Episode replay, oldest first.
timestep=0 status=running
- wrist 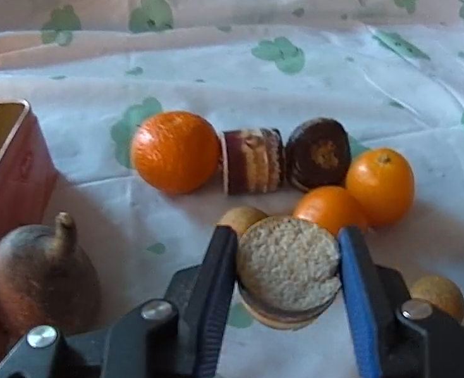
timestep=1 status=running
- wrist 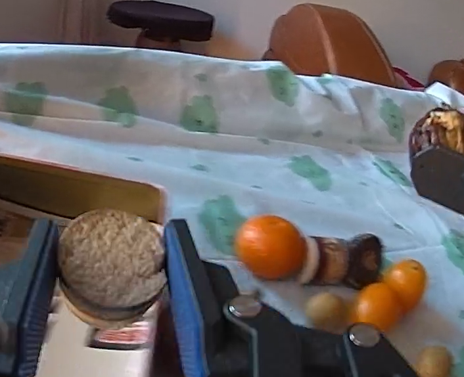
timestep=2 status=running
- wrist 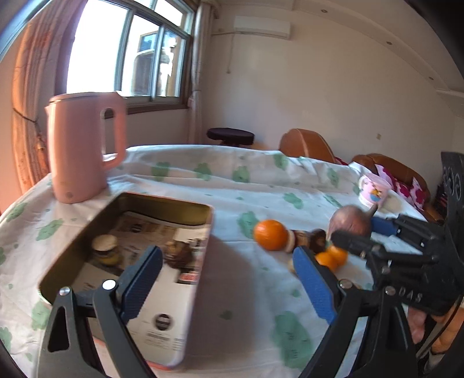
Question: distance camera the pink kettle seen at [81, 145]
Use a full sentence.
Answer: From where the picture was taken, the pink kettle seen at [81, 145] is about 0.241 metres away.

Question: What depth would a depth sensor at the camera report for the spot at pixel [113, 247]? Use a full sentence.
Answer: From the viewpoint of this photo, the spot at pixel [113, 247] is 0.165 metres away.

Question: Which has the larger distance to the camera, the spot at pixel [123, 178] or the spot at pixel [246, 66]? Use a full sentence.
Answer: Of the spot at pixel [123, 178] and the spot at pixel [246, 66], the one sitting further away is the spot at pixel [246, 66].

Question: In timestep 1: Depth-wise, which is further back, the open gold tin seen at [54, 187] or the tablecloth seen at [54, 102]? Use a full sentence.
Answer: Between the open gold tin seen at [54, 187] and the tablecloth seen at [54, 102], the object deeper in the scene is the tablecloth.

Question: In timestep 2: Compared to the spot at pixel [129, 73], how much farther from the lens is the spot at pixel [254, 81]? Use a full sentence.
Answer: The spot at pixel [254, 81] is more remote from the camera than the spot at pixel [129, 73] by 0.986 metres.

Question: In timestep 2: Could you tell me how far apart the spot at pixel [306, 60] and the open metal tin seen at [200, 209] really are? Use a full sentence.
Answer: The distance of the spot at pixel [306, 60] from the open metal tin seen at [200, 209] is about 2.711 metres.

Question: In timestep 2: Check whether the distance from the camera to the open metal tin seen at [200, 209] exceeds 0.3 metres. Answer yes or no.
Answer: no

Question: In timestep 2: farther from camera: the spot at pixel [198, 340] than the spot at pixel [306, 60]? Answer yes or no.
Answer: no

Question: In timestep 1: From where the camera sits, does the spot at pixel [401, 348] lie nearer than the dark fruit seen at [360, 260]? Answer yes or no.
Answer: yes

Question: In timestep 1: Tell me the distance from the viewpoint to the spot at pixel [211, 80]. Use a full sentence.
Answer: The z-distance from the camera to the spot at pixel [211, 80] is 0.454 metres.

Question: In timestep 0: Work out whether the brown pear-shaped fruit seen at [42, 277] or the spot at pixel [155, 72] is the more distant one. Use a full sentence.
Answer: Of the brown pear-shaped fruit seen at [42, 277] and the spot at pixel [155, 72], the camera is farther from the spot at pixel [155, 72].

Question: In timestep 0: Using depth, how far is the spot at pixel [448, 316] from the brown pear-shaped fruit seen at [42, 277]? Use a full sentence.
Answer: The actual distance between the spot at pixel [448, 316] and the brown pear-shaped fruit seen at [42, 277] is close to 0.124 metres.

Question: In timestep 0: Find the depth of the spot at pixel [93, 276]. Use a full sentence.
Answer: The range from the camera to the spot at pixel [93, 276] is 0.142 metres.

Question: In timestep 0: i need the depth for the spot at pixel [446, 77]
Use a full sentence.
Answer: Measured from the camera, the spot at pixel [446, 77] is 0.289 metres away.

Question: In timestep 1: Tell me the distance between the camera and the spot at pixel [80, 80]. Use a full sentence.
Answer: The distance between the lens and the spot at pixel [80, 80] is 0.396 metres.

